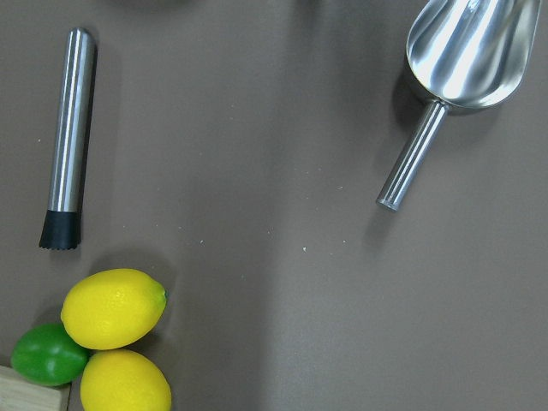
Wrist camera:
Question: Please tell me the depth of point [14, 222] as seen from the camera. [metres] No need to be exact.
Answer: Roughly 0.39 m.

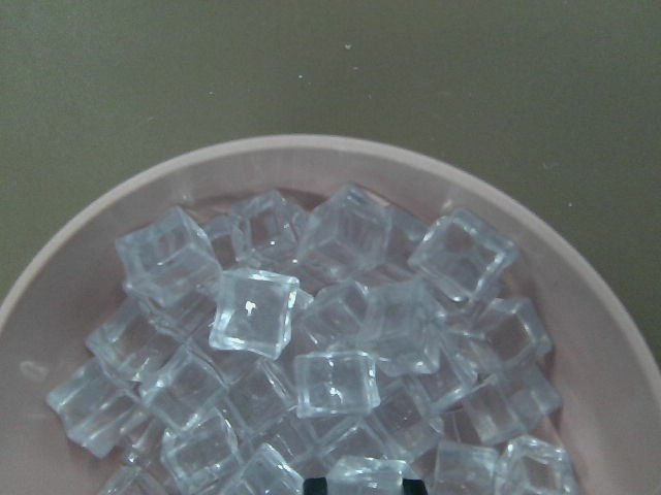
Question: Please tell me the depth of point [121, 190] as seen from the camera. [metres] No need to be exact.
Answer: Roughly 0.13 m.

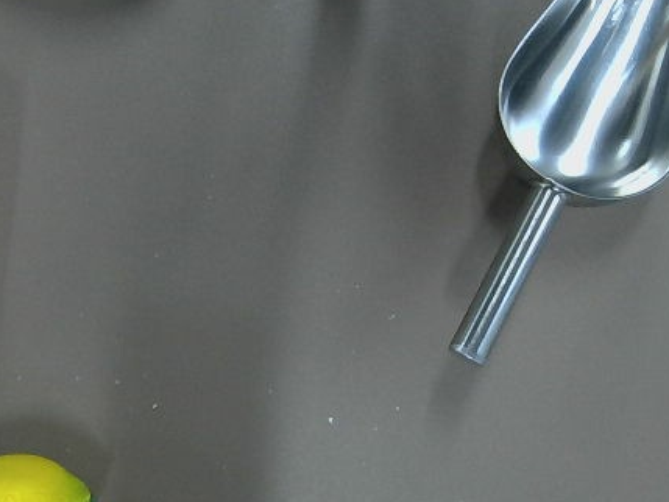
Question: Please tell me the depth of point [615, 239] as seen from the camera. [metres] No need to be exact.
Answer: Roughly 0.40 m.

